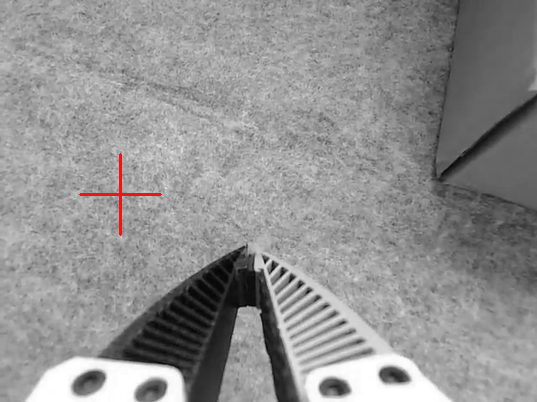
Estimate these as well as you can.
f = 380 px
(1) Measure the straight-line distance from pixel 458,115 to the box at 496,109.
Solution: 3.3cm
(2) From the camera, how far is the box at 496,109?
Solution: 12.5cm
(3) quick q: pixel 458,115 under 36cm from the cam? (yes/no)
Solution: yes
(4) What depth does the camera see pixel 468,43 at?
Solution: 16.9cm
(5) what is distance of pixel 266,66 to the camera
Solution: 18.2cm
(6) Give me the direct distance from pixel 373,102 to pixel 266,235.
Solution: 8.1cm
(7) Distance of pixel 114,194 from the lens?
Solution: 15.8cm
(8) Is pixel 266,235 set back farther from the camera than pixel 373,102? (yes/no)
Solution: no
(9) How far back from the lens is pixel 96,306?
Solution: 14.2cm
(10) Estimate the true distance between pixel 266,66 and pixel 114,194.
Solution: 9.2cm
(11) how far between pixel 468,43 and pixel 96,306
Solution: 19.0cm
